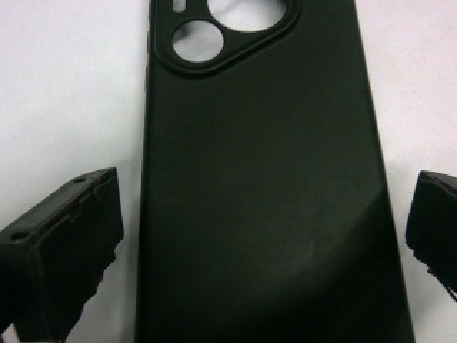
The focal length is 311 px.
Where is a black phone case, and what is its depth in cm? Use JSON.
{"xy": [262, 177], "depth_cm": 8.8}
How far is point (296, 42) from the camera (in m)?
0.112
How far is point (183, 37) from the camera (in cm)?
12.0
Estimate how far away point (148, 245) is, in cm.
8.3
